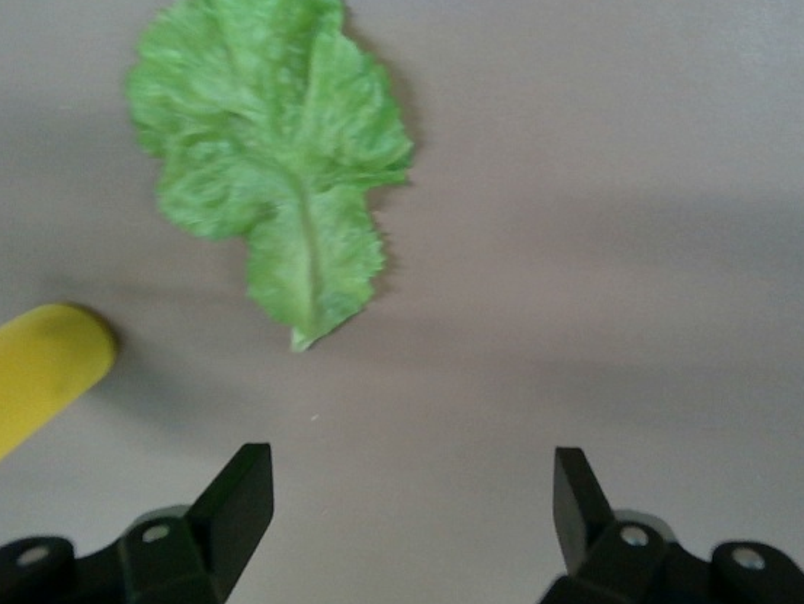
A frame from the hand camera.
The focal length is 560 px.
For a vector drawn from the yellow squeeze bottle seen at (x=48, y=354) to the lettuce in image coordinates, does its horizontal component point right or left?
right
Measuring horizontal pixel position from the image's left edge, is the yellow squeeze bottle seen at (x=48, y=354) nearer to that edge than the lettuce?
yes
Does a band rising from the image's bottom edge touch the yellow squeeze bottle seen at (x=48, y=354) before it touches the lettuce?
yes
